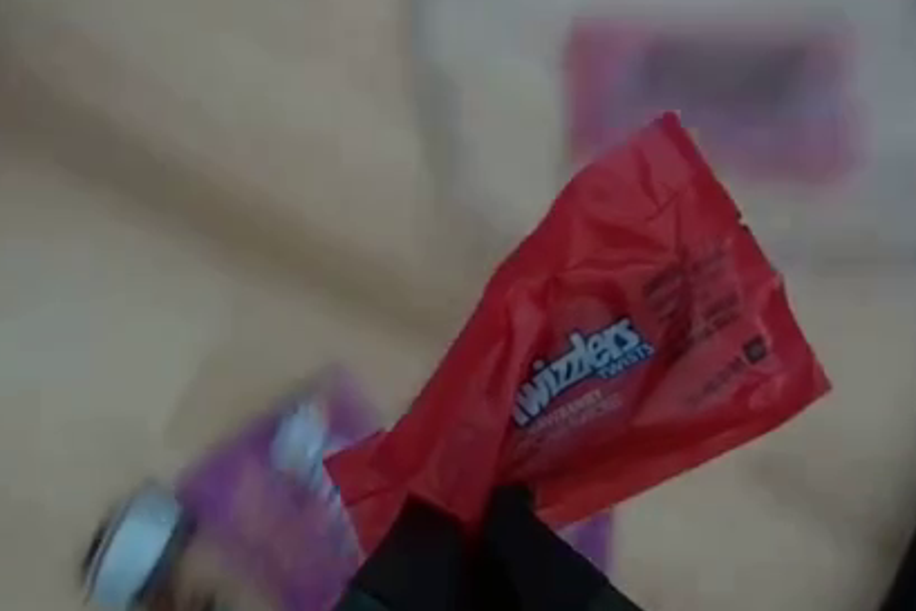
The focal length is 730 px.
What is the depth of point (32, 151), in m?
0.28
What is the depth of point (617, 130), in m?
0.28
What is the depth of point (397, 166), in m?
0.28
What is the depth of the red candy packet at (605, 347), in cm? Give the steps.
True size ≈ 6.8 cm
Edge pixels: (351, 516), (756, 247)
Size in the image = √((756 - 351)² + (516 - 247)²) = 486 px
Distance = focal length × true size / size in the image = 730 × 6.8 / 486 = 10.2 cm
